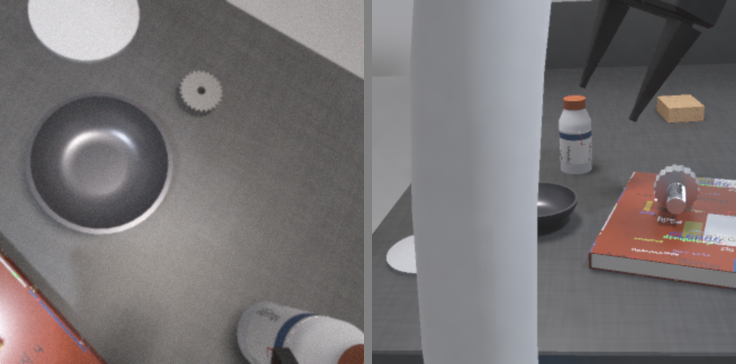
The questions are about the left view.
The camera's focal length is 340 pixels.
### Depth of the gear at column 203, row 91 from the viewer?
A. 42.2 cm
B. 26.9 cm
B

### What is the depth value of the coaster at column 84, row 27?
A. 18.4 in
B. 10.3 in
B

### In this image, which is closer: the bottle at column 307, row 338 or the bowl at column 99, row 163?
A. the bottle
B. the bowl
A

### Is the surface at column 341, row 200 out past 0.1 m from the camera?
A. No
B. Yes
B

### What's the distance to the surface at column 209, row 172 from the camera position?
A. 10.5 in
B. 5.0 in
A

